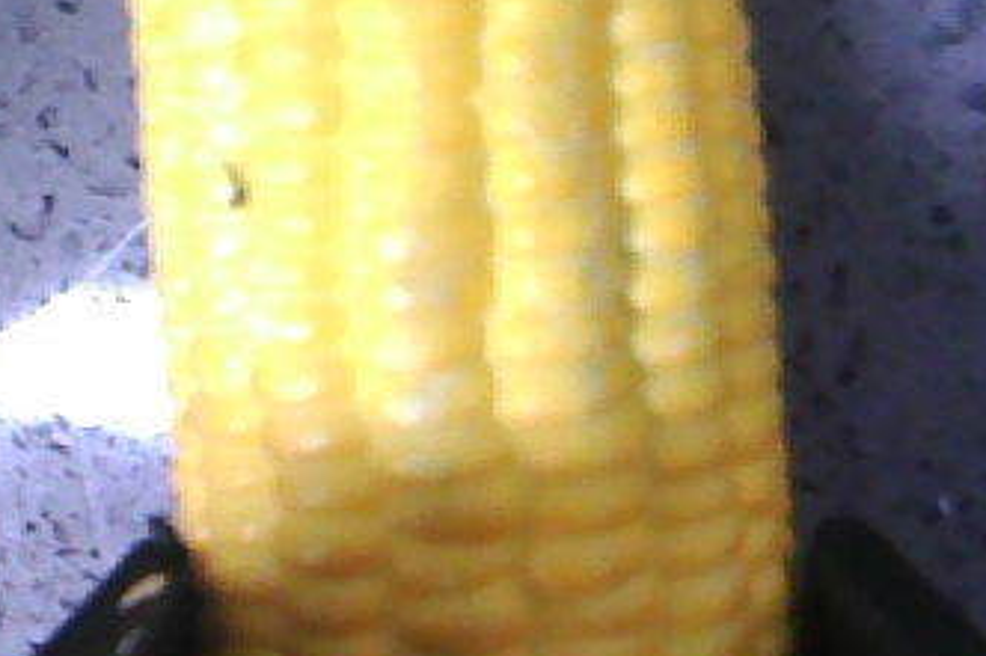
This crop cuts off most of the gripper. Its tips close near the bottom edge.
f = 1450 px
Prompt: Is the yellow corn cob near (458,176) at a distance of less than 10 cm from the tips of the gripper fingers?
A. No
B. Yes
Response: B

